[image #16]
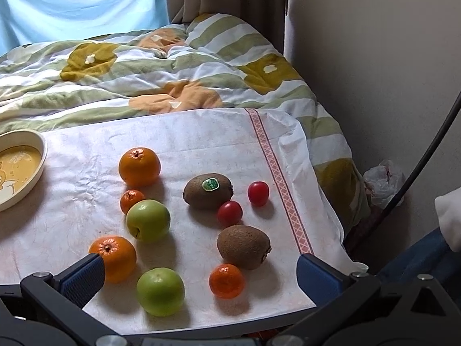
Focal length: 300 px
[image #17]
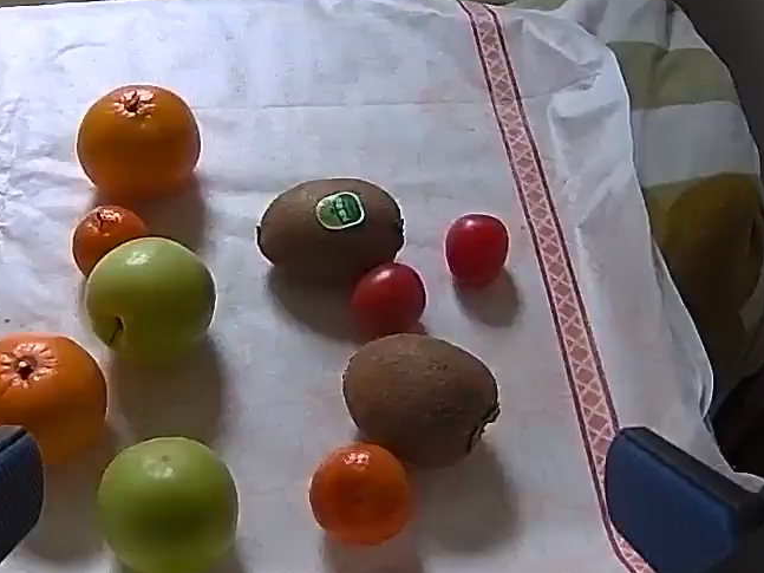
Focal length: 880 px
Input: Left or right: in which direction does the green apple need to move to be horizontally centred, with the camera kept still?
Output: right
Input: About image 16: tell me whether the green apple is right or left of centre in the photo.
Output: left
